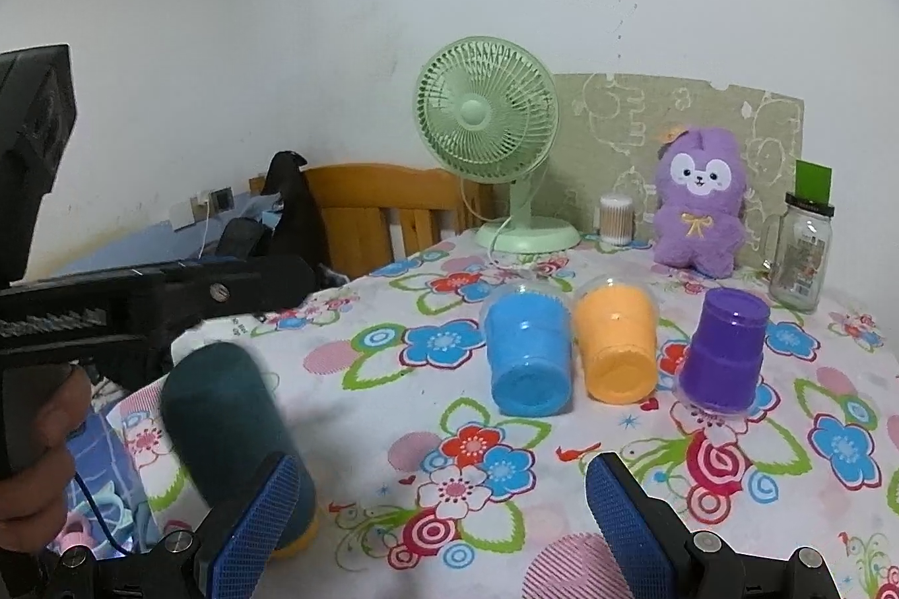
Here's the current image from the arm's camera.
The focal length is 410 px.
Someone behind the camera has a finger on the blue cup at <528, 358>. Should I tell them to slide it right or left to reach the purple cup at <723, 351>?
right

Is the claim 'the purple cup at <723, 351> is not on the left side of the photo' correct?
yes

